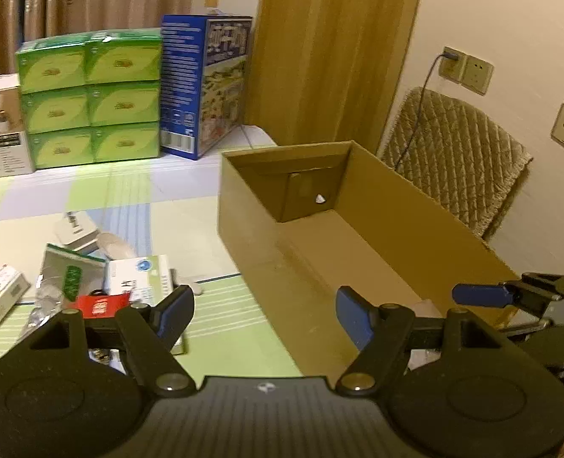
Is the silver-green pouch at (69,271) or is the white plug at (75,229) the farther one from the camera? Farther: the white plug
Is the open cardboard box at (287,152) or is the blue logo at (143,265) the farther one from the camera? Farther: the open cardboard box
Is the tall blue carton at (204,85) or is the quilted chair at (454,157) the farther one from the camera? Farther: the quilted chair
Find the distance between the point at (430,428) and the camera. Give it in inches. It's 1.8 inches away.
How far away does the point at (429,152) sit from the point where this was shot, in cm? Roughly 79.0 centimeters.
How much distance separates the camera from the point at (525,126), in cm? About 56.7 centimeters.
